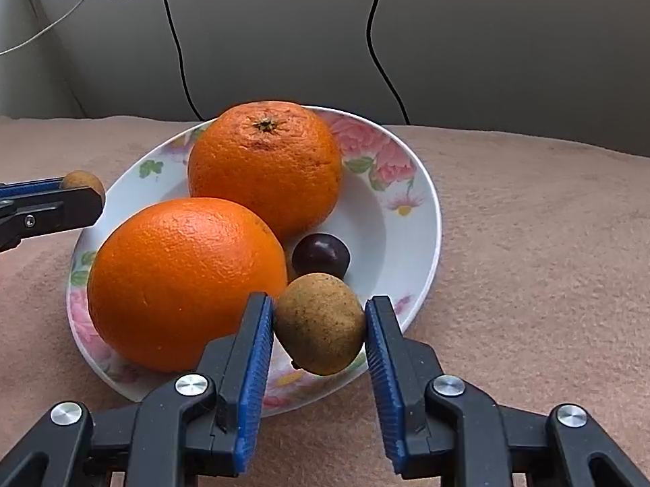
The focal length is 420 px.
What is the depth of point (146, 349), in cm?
12.4
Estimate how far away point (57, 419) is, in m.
0.061
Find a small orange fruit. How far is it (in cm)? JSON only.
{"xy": [272, 157], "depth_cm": 17.2}
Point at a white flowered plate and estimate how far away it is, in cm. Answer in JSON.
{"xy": [388, 221], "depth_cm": 18.3}
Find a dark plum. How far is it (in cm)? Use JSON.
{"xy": [320, 252], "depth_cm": 17.3}
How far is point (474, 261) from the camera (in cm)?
18.2
